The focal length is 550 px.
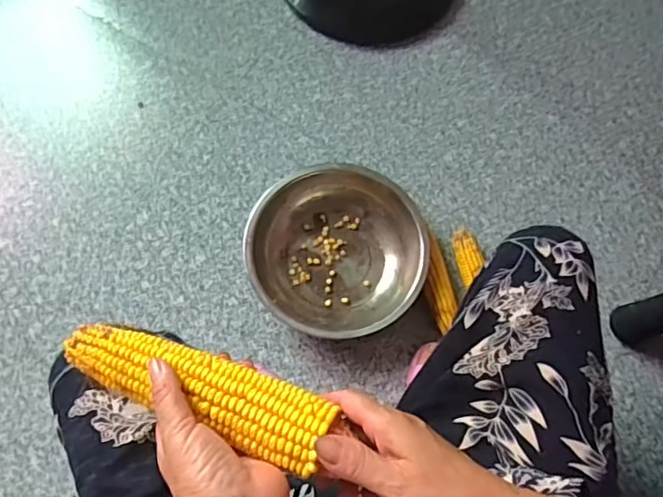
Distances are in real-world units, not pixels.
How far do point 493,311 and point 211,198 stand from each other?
585mm

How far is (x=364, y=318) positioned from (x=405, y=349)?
0.082 metres

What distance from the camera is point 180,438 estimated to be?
1.040 feet

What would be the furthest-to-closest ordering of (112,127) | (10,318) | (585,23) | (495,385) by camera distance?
(585,23) → (112,127) → (10,318) → (495,385)

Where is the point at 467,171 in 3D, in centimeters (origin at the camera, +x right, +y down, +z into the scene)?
(24.7, -14.0, 100.2)

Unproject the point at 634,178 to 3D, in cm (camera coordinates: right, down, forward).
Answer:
(55.9, -12.8, 101.3)

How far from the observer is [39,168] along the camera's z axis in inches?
38.58

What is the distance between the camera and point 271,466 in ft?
1.094

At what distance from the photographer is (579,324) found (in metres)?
0.496

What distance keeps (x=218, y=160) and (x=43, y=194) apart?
30.4 centimetres

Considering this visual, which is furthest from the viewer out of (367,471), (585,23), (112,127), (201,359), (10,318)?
(585,23)

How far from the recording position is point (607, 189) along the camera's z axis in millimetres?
999

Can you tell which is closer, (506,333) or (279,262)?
(506,333)

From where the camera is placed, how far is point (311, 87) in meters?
1.048

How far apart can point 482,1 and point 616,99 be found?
1.091 ft

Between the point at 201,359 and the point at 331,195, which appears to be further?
the point at 331,195

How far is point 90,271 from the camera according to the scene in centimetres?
91.7

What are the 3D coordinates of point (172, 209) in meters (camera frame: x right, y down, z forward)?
(-0.275, -0.068, 0.961)

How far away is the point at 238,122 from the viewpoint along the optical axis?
40.17 inches

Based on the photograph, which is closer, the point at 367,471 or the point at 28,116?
the point at 367,471

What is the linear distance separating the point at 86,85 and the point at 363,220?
580 mm

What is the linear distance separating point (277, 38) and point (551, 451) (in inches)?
35.50

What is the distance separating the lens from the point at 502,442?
47.8cm
